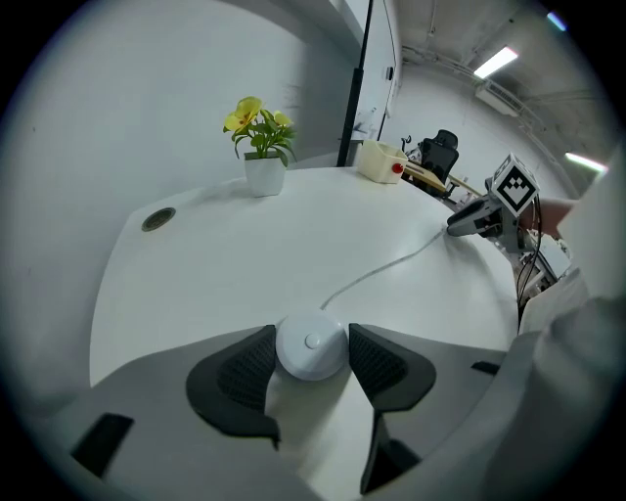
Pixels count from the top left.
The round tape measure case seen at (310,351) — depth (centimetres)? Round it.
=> about 10 cm
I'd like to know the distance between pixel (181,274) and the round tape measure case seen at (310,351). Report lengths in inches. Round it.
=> about 6 in
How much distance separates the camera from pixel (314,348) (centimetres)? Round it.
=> about 10 cm
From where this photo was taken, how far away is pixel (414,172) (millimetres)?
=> about 975 mm
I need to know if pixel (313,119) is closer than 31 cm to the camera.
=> no
